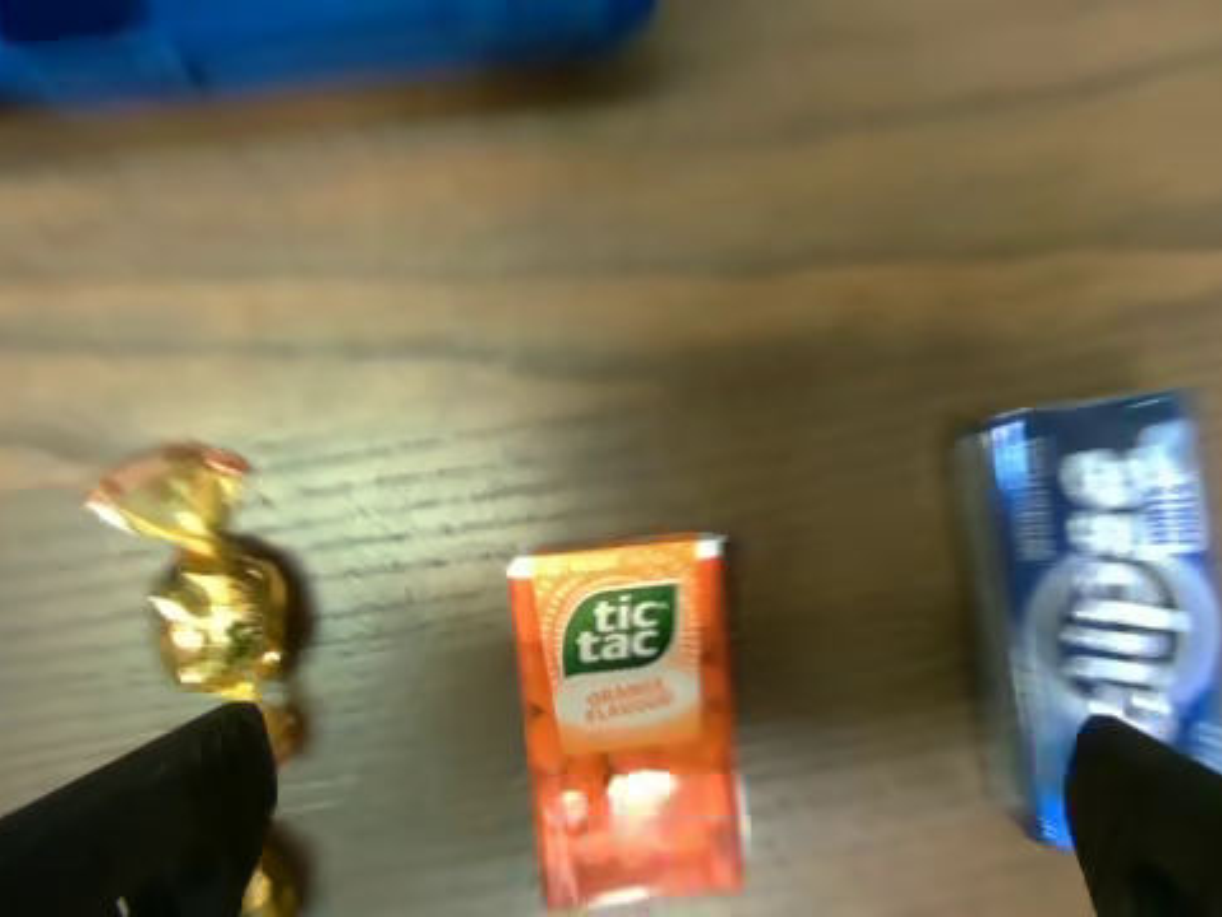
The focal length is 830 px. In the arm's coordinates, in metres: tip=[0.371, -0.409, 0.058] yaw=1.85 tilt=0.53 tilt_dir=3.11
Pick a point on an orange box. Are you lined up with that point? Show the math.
Orange box: at (625, 714)
Spot straight below the gripper: (621, 675)
Gap right in the picture ≈ 0.000 m
Gap up in the picture ≈ -0.006 m
Picture right, in the arm's axes = (cos(yaw), sin(yaw)) = (cos(1.85), sin(1.85)) = (-0.276, 0.961)
Picture up, in the arm's axes = (-sin(yaw), cos(yaw)) = (-0.961, -0.276)
Move = gap right · picture right + gap up · picture up = 0.000 · (-0.276, 0.961) + (-0.006) · (-0.961, -0.276) = (0.006, 0.002) m
Goal = tip + move = (0.371, -0.409) + (0.006, 0.002) = (0.377, -0.407) m
Distance to move = √(0.006² + 0.002²) = 0.006 m
Lined up (within 0.02 m)? 0.006 < 0.02, so yes
